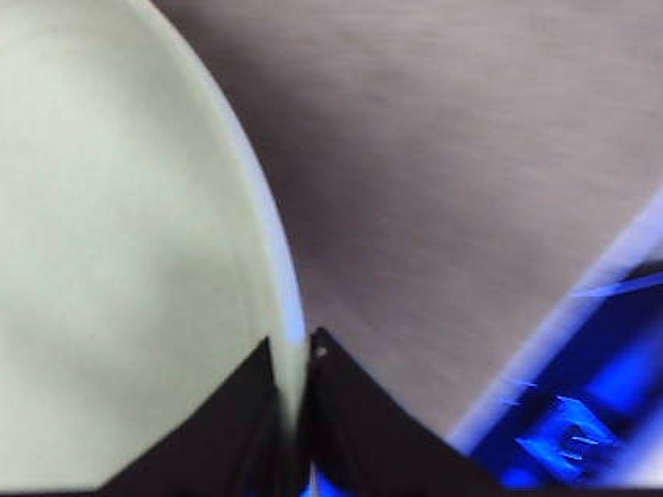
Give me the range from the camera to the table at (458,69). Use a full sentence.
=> From the lens, the table at (458,69) is about 272 millimetres away.
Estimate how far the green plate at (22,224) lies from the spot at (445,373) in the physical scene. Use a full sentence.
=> Measured in 3D, the distance from the spot at (445,373) to the green plate at (22,224) is 149 millimetres.
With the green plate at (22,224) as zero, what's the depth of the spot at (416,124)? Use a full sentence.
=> From the viewpoint, the spot at (416,124) is farther than the green plate at (22,224) by approximately 71 millimetres.
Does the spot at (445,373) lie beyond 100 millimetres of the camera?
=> yes
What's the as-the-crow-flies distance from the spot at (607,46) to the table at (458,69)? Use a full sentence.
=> The direct distance between the spot at (607,46) and the table at (458,69) works out to 54 millimetres.
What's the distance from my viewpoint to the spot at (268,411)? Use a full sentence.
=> The picture puts the spot at (268,411) at a depth of 100 millimetres.
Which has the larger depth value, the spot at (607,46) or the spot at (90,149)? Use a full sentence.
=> Checking the spot at (607,46) against the spot at (90,149), the farther from the camera turns out to be the spot at (607,46).
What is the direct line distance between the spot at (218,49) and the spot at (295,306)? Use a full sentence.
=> Measured in 3D, the distance from the spot at (218,49) to the spot at (295,306) is 195 millimetres.
